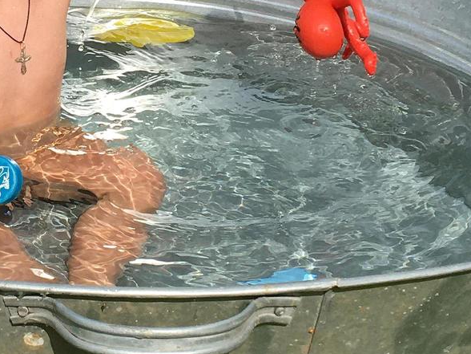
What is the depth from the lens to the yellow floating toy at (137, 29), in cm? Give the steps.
Edge pixels: (95, 30), (194, 35)
Real size parallel to the image plane ≈ 22.2 cm
Apparent size = √((194 − 95)² + (35 − 30)²) = 99 px
Focal length ≈ 1040 px
Distance from the camera = focal length × real size ÷ apparent size = 1040 × 22.2 ÷ 99 = 233.2 cm
